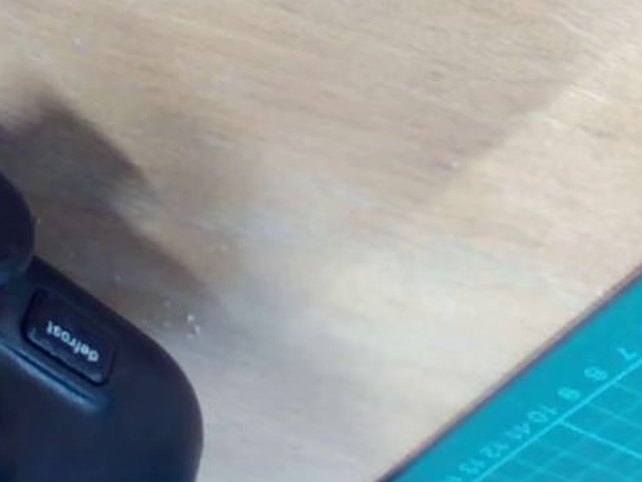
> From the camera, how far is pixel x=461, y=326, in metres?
The camera is 0.35 m from pixel x=461, y=326.
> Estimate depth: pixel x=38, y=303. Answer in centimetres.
That's 28 cm.
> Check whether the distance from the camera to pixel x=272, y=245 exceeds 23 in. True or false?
False
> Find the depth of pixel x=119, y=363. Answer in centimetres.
Depth: 30 cm.
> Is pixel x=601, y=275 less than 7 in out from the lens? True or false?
False
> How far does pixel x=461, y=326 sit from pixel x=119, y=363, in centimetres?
Around 12 cm, point to point.
